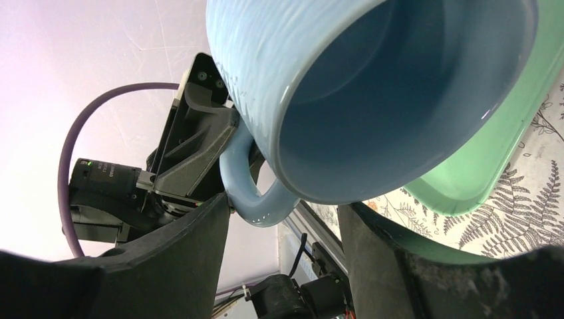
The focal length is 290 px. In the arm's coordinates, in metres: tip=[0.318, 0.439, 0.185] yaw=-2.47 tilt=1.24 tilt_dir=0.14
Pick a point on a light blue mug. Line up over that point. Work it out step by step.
Light blue mug: at (369, 81)
Spot straight below the gripper: (505, 154)
Error right in the image ≈ 0.000 m
Error up in the image ≈ 0.056 m
Image right, in the arm's axes = (cos(yaw), sin(yaw)) = (cos(-2.47), sin(-2.47)) = (-0.783, -0.622)
Image up, in the arm's axes = (-sin(yaw), cos(yaw)) = (0.622, -0.783)
Move = error right · image right + error up · image up = 0.000 · (-0.783, -0.622) + 0.056 · (0.622, -0.783) = (0.035, -0.044) m
Target = tip + move = (0.318, 0.439) + (0.035, -0.044) = (0.353, 0.395) m
Length of the move = √(0.035² + (-0.044)²) = 0.056 m
Lined up already (within 0.02 m)? 0.056 ≥ 0.02, so no
